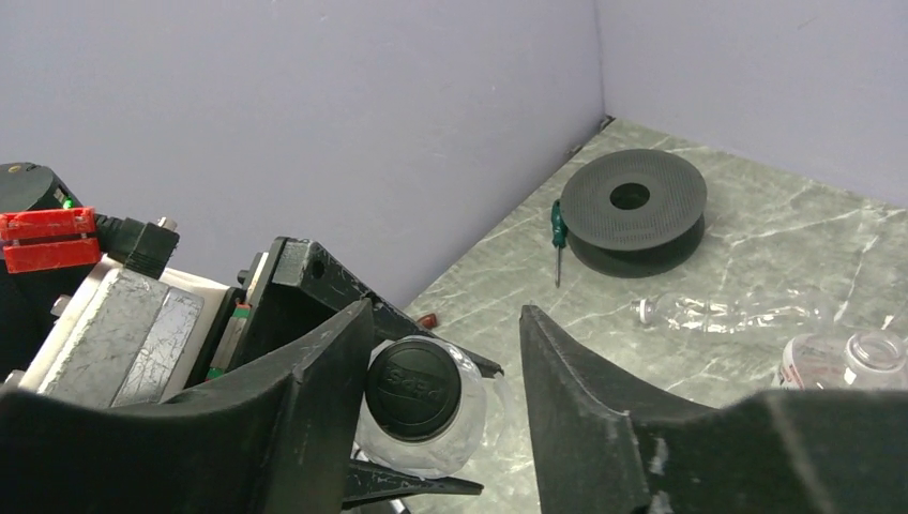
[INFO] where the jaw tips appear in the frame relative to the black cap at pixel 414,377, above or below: above
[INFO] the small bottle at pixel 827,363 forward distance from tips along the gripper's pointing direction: 81 millimeters
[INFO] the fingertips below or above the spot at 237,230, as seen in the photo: below
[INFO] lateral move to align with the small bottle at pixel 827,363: 282 millimeters right
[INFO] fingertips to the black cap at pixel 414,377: 22 millimeters
